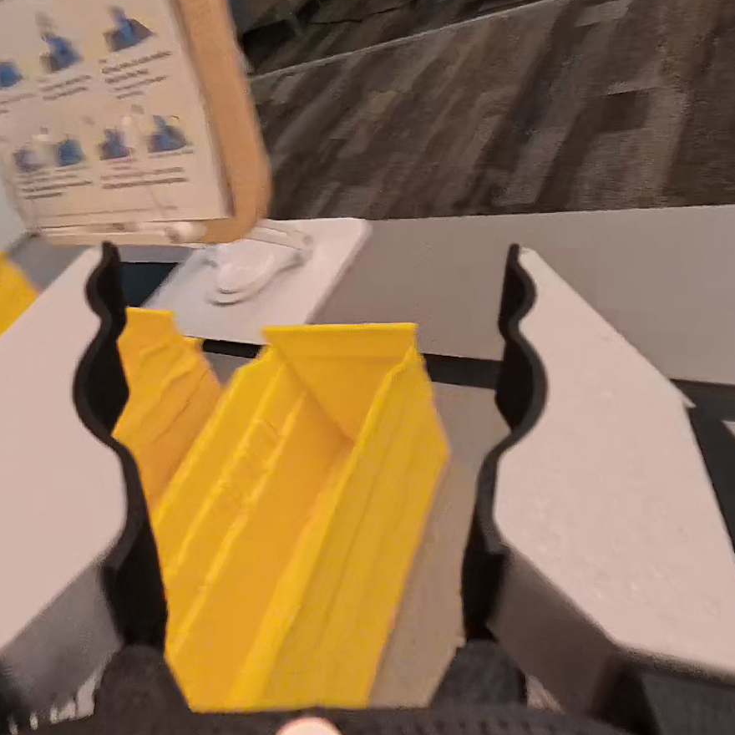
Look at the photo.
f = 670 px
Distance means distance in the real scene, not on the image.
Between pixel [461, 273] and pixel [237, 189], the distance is 19.4 cm.
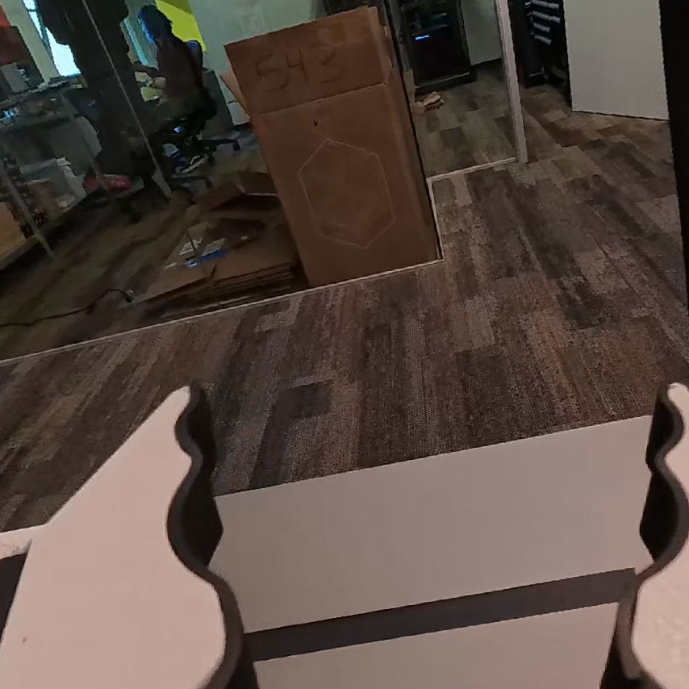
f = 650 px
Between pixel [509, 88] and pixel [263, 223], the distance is 153.9 cm.
